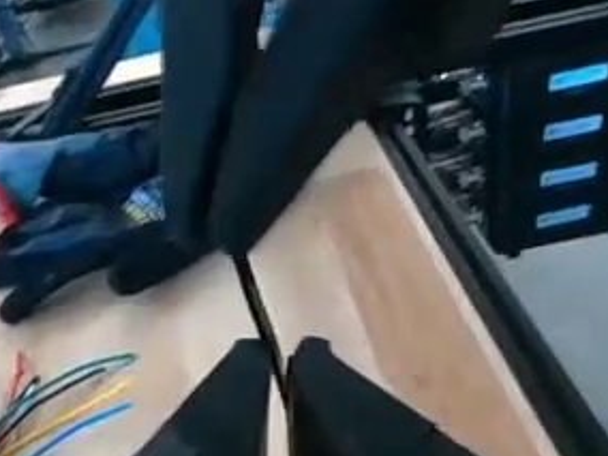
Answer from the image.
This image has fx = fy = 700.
Seen from the camera, the surface at column 394, row 180 lies at a depth of 44 cm.
Comparing the surface at column 123, row 452 with the surface at column 238, row 324, the object at greater depth is the surface at column 238, row 324.
As the crow flies, the surface at column 123, row 452 to the surface at column 238, row 324 is 9 cm.
Looking through the camera, the surface at column 519, row 217 is about 62 cm away.
From where the picture was taken, the surface at column 185, row 155 is about 9 cm away.
The Euclidean distance from the surface at column 185, row 155 to the surface at column 394, row 180 measures 36 cm.
